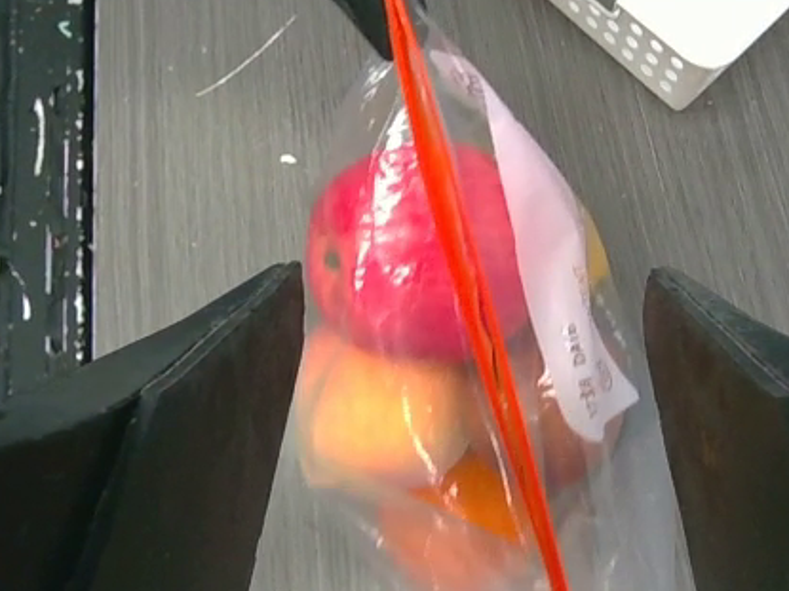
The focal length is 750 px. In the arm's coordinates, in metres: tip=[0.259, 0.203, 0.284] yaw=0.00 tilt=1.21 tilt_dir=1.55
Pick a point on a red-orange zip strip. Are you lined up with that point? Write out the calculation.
Red-orange zip strip: pixel (474, 293)
Going straight down, the gripper lands at: (463, 325)
Error right in the picture ≈ 0.003 m
Error up in the picture ≈ 0.008 m
Picture right, in the arm's axes = (cos(yaw), sin(yaw)) = (cos(0.00), sin(0.00)) = (1.000, 0.000)
Picture up, in the arm's axes = (-sin(yaw), cos(yaw)) = (0.000, 1.000)
Move = error right · picture right + error up · picture up = 0.003 · (1.000, 0.000) + 0.008 · (0.000, 1.000) = (0.003, 0.008) m
Goal = tip + move = (0.259, 0.203) + (0.003, 0.008) = (0.262, 0.211) m
Length of the move = √(0.003² + 0.008²) = 0.009 m
Lined up (within 0.02 m)? 0.009 < 0.02, so yes
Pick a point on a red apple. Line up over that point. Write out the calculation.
Red apple: pixel (375, 259)
Going straight down, the gripper lands at: (463, 325)
Error right in the picture ≈ -0.025 m
Error up in the picture ≈ 0.023 m
Picture right, in the arm's axes = (cos(yaw), sin(yaw)) = (cos(0.00), sin(0.00)) = (1.000, 0.000)
Picture up, in the arm's axes = (-sin(yaw), cos(yaw)) = (0.000, 1.000)
Move = error right · picture right + error up · picture up = -0.025 · (1.000, 0.000) + 0.023 · (0.000, 1.000) = (-0.025, 0.023) m
Goal = tip + move = (0.259, 0.203) + (-0.025, 0.023) = (0.234, 0.226) m
Length of the move = √((-0.025)² + 0.023²) = 0.034 m
Lined up before the move (within 0.02 m)? 0.034 ≥ 0.02, so no
